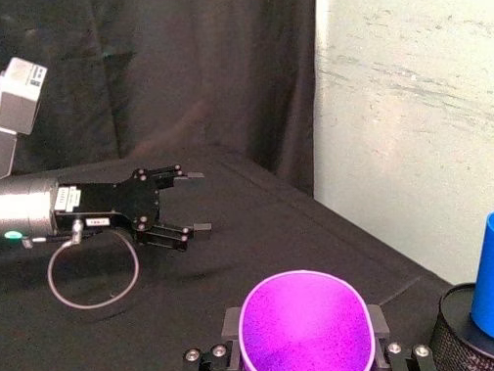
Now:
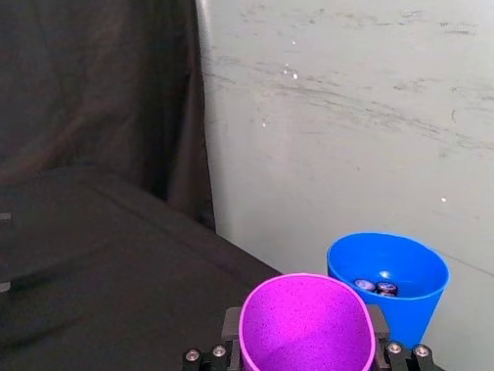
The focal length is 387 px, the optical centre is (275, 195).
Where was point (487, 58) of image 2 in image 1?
out of view
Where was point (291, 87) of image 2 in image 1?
[407, 88]
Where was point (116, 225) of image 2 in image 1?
[250, 197]
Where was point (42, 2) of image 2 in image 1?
[199, 4]
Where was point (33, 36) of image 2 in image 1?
[188, 33]
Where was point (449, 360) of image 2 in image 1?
out of view
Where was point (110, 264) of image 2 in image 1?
[251, 227]
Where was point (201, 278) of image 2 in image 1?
[328, 247]
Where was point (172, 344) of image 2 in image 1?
hidden
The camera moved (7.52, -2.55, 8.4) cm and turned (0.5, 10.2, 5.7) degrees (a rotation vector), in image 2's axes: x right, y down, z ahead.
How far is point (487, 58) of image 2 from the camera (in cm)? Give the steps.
Match in image 1: out of view, so can't triangulate
Depth by eye ≈ 48.4 cm
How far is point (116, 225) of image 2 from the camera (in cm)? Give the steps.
Match in image 1: (250, 197)
Lens distortion: small
Without the rotation = (250, 197) rotated by (-0.5, -10.2, -5.7) degrees = (180, 207)
Parallax in x = 180 - 116 = 64 px
Pixels from centre = 180 - 275 = -95 px
Depth = (focal length * move right - pixels from centre * move ahead) / parallax = (387 * 7.52 - (-95) * 8.4) / 64 = (2910.24 - (-798)) / 64 = 3708.24 / 64 = 57.9 cm
